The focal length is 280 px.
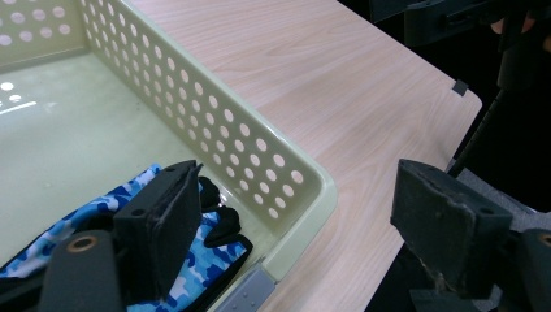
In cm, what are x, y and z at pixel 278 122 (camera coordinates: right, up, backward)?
(0.3, 3.5, -29.5)

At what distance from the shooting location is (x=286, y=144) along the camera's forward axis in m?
0.164

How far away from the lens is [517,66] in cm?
22.2

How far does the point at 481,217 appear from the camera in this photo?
0.063 m

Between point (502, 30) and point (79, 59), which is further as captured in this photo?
point (79, 59)

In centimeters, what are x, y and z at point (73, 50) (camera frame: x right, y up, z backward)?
(-19.3, 10.1, -26.7)

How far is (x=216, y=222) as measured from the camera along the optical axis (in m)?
0.185

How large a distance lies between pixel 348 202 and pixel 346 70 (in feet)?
0.701

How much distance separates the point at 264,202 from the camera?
0.664 feet

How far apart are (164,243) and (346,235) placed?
0.195 m

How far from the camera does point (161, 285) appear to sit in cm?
6.4

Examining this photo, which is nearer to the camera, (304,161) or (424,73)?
(304,161)

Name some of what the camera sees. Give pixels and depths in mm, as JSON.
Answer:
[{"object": "pale yellow perforated basket", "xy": [286, 152], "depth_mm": 165}]

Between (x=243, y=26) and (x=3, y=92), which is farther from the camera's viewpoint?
(x=243, y=26)

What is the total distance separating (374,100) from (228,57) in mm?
195

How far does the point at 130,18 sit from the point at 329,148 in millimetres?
206

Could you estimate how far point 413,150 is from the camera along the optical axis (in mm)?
330

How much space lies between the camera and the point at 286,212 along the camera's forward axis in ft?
0.619
